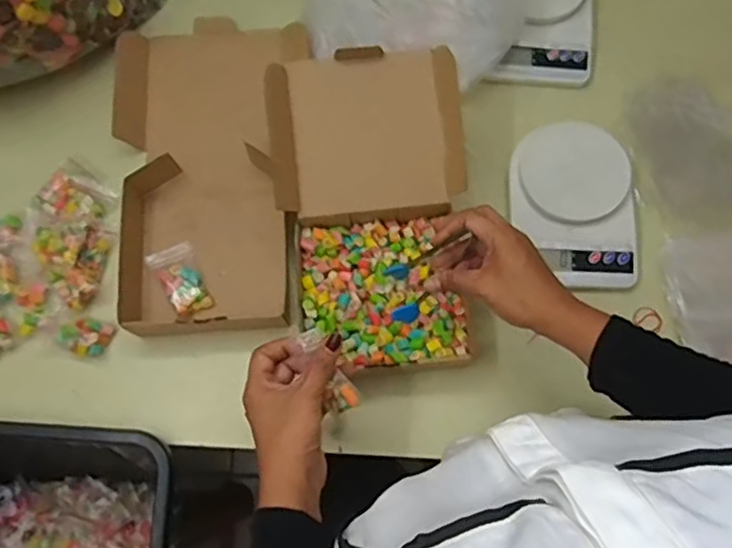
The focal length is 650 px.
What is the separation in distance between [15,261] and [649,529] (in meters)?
0.657

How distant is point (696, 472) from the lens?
0.261 m

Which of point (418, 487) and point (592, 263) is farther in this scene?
point (592, 263)

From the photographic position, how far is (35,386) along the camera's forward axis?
0.658 metres

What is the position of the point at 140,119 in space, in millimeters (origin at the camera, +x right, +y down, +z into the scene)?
(-254, -174, 736)

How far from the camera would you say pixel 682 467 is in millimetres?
266

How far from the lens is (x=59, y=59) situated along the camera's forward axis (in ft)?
2.303

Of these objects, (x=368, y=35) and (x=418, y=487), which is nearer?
(x=418, y=487)

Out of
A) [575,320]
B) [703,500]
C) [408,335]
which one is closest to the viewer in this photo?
[703,500]

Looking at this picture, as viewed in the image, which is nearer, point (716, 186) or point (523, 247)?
point (523, 247)

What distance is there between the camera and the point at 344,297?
650mm

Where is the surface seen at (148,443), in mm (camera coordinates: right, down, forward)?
(-205, 160, 616)

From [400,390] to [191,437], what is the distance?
0.211 m

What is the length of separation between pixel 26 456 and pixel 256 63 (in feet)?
1.902

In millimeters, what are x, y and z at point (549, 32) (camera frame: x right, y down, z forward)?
(205, -270, 731)

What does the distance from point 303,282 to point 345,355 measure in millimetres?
84

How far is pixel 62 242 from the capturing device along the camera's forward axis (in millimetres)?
663

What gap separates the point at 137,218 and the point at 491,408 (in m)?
0.411

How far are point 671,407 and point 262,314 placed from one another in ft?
1.199

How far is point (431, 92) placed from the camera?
0.659 m

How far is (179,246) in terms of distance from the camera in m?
0.694

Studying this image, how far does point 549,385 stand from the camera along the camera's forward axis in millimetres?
675

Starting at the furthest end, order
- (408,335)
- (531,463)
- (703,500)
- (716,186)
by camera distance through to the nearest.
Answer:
(716,186)
(408,335)
(531,463)
(703,500)
